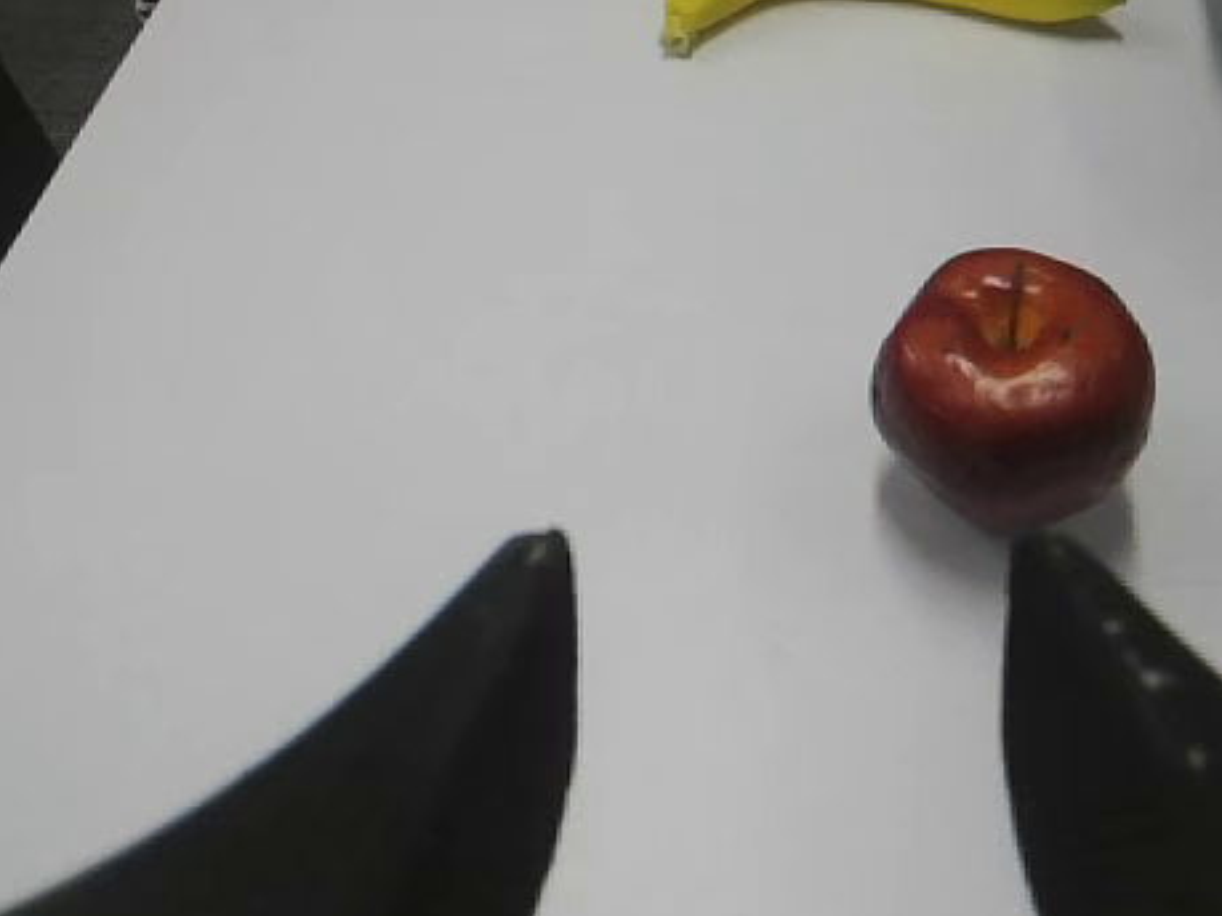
the dark red apple depth: 32.2 cm
estimated width of the dark red apple: 7.0 cm
